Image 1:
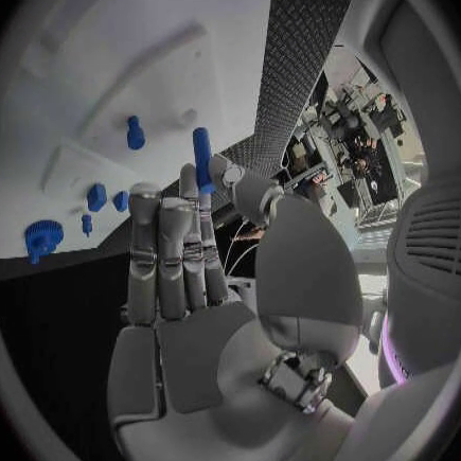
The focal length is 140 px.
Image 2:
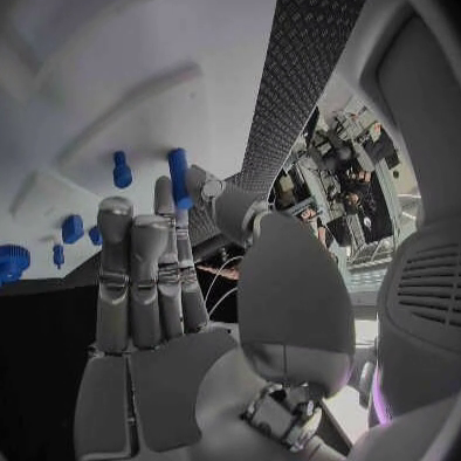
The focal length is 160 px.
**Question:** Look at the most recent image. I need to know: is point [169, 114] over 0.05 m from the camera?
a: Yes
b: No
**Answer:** a: Yes

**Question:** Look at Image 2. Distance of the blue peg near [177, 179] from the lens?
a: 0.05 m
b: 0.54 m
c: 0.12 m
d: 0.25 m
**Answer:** c: 0.12 m

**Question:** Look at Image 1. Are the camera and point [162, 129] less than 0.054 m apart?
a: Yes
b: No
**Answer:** b: No

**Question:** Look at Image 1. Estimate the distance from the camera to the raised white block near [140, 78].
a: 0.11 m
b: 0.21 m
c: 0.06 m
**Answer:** c: 0.06 m

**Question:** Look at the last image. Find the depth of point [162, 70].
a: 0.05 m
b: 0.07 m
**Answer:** b: 0.07 m

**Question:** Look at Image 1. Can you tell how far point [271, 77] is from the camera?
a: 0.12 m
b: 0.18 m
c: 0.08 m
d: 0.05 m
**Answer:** a: 0.12 m

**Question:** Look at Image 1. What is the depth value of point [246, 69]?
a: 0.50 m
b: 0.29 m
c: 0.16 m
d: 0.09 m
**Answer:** d: 0.09 m

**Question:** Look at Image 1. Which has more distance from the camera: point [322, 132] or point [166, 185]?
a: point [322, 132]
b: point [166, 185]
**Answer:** a: point [322, 132]

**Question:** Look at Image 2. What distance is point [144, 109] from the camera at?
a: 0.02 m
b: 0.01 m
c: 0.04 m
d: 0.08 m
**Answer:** d: 0.08 m

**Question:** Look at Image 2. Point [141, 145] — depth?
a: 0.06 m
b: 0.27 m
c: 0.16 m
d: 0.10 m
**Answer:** d: 0.10 m

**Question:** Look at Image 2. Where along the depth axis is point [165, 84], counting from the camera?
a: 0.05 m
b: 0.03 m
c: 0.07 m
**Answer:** c: 0.07 m

